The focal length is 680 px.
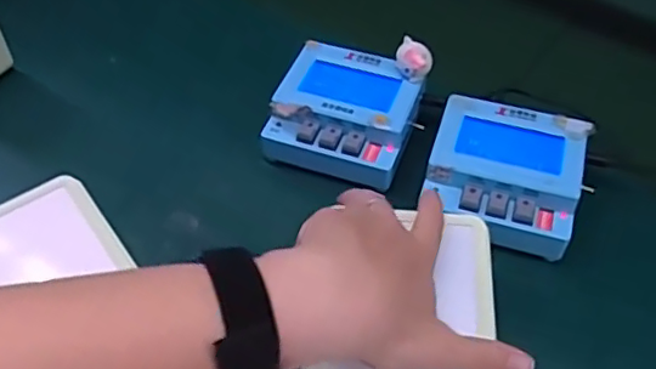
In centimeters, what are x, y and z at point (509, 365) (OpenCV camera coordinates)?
(9.4, 9.4, 34.8)

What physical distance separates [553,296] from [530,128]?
4.81 inches

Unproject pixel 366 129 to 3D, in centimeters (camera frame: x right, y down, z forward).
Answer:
(2.8, -4.0, 49.3)

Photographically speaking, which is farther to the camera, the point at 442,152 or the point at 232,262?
the point at 442,152

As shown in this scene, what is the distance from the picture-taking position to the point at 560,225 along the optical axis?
0.447 m

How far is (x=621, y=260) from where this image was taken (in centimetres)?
44.4

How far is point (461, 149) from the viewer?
47.0 centimetres

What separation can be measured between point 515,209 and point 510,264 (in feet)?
0.121

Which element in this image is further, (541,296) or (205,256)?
(541,296)

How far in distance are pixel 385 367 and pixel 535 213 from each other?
0.191 m

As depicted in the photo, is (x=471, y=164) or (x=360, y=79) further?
(x=360, y=79)

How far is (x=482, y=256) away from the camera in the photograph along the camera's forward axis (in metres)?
0.399

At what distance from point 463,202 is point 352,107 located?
0.108 m

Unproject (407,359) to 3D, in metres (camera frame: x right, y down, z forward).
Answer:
(0.036, 0.081, 0.310)

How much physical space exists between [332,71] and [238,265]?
0.855ft

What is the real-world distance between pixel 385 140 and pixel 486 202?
8.7cm

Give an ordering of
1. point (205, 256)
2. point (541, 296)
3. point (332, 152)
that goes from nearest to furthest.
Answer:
point (205, 256), point (541, 296), point (332, 152)

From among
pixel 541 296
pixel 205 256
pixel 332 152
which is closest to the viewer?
pixel 205 256

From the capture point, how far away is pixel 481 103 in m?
0.495

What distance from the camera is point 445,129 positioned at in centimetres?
48.4

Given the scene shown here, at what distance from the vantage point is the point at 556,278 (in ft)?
1.459

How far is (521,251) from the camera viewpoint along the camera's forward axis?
0.459 m

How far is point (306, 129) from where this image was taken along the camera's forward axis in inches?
19.74
